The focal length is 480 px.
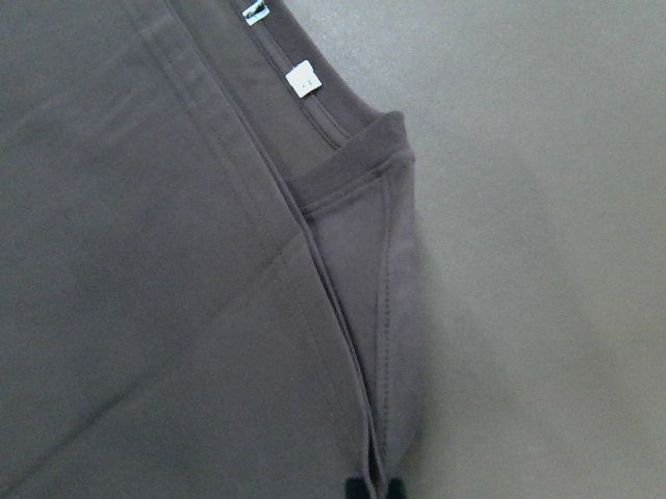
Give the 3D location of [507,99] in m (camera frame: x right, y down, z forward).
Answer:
(0.083, -0.071, 0.230)

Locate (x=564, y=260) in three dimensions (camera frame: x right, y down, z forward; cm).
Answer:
(10.2, 0.6, 21.3)

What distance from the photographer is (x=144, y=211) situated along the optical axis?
24.2 centimetres

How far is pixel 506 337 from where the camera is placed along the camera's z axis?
8.24 inches

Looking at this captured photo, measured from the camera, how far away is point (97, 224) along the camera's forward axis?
0.802 ft

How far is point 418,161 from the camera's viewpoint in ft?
0.751

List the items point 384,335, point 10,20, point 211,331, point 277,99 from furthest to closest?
point 10,20 → point 277,99 → point 211,331 → point 384,335

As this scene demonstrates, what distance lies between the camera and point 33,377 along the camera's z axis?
230mm

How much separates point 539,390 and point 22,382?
238mm

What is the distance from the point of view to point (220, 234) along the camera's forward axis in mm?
233

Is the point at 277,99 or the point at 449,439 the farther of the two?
the point at 277,99

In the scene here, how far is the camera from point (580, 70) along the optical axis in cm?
22.9

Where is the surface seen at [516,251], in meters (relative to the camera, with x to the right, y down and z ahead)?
(0.082, 0.001, 0.216)

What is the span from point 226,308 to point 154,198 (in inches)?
2.74

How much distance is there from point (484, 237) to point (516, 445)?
89 mm

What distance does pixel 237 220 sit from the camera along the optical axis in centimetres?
23.2

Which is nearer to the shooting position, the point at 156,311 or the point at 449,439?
the point at 449,439

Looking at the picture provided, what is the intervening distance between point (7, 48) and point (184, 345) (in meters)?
0.199

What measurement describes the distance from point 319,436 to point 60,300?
0.145 m

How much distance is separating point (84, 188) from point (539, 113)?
0.753ft

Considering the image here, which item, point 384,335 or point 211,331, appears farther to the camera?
point 211,331

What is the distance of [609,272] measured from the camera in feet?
0.688

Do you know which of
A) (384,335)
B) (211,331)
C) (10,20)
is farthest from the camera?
(10,20)
